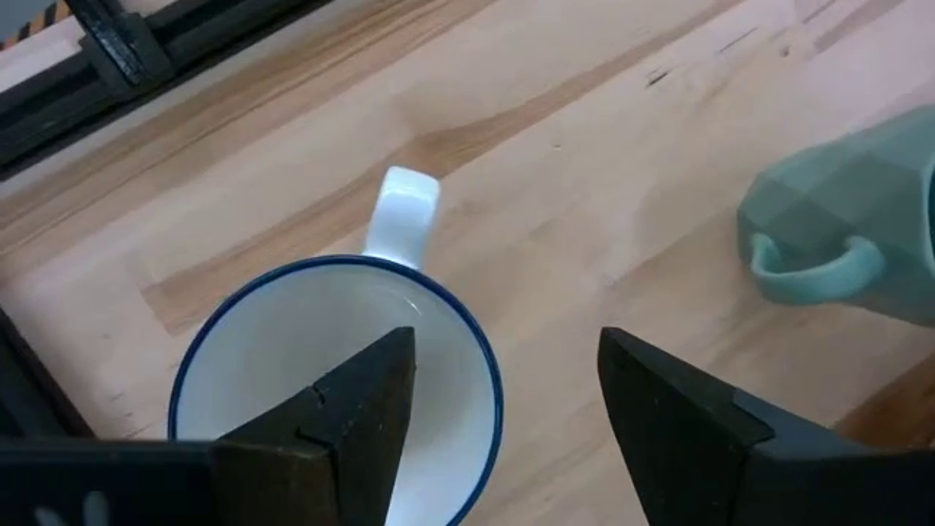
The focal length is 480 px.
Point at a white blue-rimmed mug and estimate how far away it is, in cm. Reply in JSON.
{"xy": [313, 311], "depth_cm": 11.9}
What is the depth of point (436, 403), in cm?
12.3
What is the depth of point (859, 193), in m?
0.172
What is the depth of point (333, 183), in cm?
22.0
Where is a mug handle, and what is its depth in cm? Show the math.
Pixel: (406, 202)
Edges: (375, 208), (433, 225)
Span in the image = √((433 − 375)² + (225 − 208)²) = 60 px
Actual span ≈ 1.6 cm
Distance from the camera = focal length × actual span / span in the image = 480 × 1.6 / 60 = 12.8 cm
